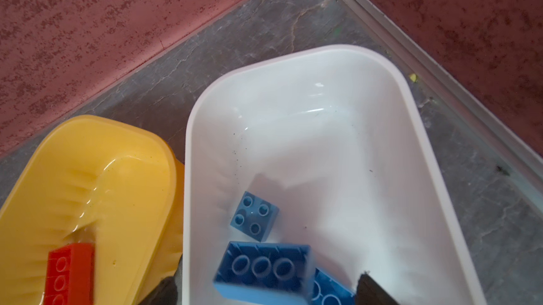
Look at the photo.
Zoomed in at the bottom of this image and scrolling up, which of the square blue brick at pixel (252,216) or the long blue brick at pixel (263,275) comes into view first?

The long blue brick

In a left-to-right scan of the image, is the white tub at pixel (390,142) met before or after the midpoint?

After

